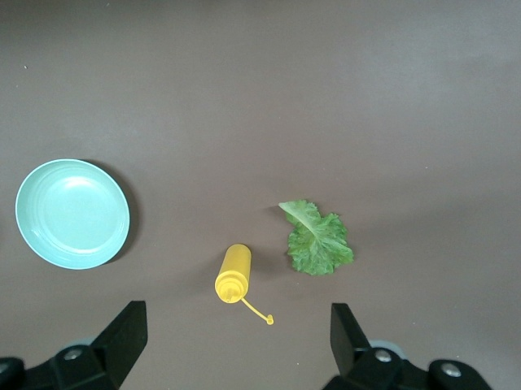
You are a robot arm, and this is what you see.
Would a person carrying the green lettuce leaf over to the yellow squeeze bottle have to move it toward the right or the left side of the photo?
left
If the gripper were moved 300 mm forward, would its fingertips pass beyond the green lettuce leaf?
nope
